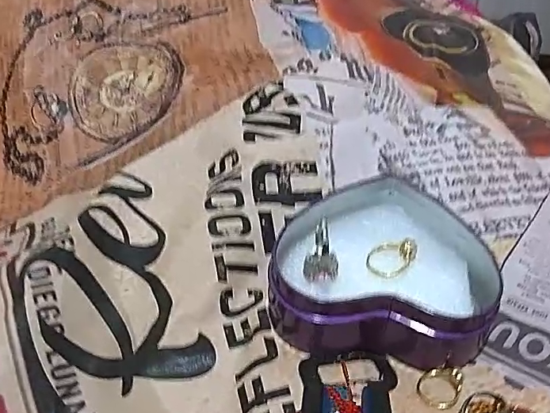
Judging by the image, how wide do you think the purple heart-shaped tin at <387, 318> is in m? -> roughly 0.101 metres
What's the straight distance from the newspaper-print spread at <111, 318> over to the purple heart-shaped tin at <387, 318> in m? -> Estimated: 0.142 metres.
